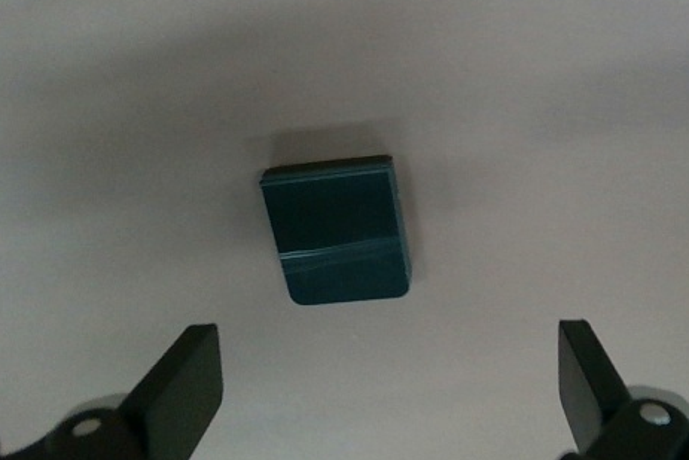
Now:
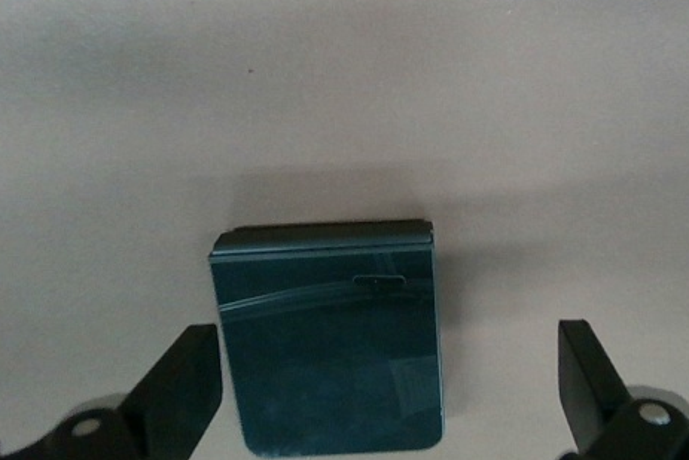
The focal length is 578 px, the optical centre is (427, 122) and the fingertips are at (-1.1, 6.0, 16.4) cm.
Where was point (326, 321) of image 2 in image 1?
[332, 217]
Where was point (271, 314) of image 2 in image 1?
[300, 215]
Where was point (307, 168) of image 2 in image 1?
[315, 127]
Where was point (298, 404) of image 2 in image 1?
[320, 270]
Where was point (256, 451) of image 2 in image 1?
[297, 300]
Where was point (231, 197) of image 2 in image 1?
[271, 148]
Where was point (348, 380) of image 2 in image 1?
[348, 254]
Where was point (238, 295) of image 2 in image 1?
[279, 204]
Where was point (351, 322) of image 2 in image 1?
[347, 217]
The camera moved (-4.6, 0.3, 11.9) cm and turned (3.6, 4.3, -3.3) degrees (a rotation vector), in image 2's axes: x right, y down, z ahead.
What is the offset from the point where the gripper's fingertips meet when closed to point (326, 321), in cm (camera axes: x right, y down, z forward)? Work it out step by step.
In image 1: (332, 217)
Lens distortion: small
Without the rotation = (332, 217) rotated by (-3.6, -4.3, 3.3) degrees = (279, 249)
Disparity in y = 249 - 321 = -72 px
Pixels from centre = 249 - 122 = 127 px
Depth = (focal length · move down - pixels from centre · move ahead) / disparity = (578 · 0.3 - 127 · 11.9) / (-72) = (173.4 - 1511.3) / (-72) = -1337.9 / (-72) = 18.6 cm
Right of the camera = (x - centre x) · depth / focal length = (326 - 427) · 18.6 / 578 = -3.3 cm
Down from the camera = (y - centre y) · depth / focal length = (321 - 122) · 18.6 / 578 = 6.4 cm
From the fingertips = (right, down, depth) - fingertips = (-3.3, 6.4, 18.6) - (-1.1, 6.0, 16.4) = (-2.2, 0.4, 2.2) cm
Is that point where the fingertips would close? no
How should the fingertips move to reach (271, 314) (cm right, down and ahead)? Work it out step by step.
In image 1: (300, 215)
Lens distortion: small
Without the rotation = (300, 215) rotated by (-3.6, -4.3, 3.3) degrees = (245, 246)
Disparity in y = 246 - 314 = -68 px
Pixels from centre = 246 - 122 = 124 px
Depth = (focal length · move down - pixels from centre · move ahead) / disparity = (578 · 0.3 - 124 · 11.9) / (-68) = (173.4 - 1475.6) / (-68) = -1302.2 / (-68) = 19.2 cm
Right of the camera = (x - centre x) · depth / focal length = (271 - 427) · 19.2 / 578 = -5.2 cm
Down from the camera = (y - centre y) · depth / focal length = (314 - 122) · 19.2 / 578 = 6.4 cm
From the fingertips = (right, down, depth) - fingertips = (-5.2, 6.4, 19.2) - (-1.1, 6.0, 16.4) = (-4.1, 0.4, 2.8) cm
Is that point where the fingertips would close? no
